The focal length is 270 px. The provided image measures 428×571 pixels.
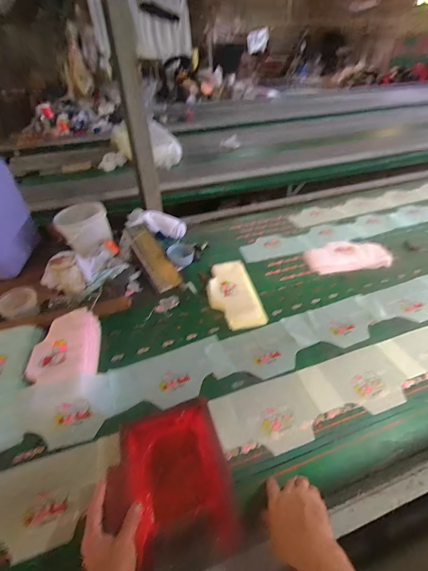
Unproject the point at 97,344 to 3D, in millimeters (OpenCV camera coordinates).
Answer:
(-356, 179, 835)

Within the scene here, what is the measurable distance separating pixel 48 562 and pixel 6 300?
0.812 metres

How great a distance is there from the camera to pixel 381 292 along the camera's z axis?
0.998m

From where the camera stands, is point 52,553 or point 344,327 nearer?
point 52,553

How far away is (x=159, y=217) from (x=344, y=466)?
1.194 metres

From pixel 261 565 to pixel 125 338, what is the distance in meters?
0.645

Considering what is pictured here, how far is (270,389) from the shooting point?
72.8 cm

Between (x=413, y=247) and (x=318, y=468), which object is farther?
(x=413, y=247)

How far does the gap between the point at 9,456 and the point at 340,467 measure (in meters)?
0.753

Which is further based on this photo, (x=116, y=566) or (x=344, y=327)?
(x=344, y=327)

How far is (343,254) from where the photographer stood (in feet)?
3.792

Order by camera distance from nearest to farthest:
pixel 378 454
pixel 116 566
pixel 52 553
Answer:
pixel 116 566 < pixel 52 553 < pixel 378 454

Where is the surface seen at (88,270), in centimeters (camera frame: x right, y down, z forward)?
(-48.3, -5.6, 104.7)

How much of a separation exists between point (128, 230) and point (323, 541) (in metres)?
1.189

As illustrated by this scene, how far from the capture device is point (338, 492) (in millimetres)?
553

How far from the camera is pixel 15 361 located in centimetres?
78.7

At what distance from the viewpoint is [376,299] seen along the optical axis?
972mm

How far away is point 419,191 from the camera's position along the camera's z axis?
5.713 feet

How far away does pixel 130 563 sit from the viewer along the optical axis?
443 millimetres

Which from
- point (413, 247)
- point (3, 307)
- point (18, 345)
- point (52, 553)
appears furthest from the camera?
point (413, 247)

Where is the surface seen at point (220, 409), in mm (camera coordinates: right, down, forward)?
(16, 310, 685)

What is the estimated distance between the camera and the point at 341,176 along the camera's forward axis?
2.430 m

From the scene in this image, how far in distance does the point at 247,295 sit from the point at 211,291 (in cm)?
13.3
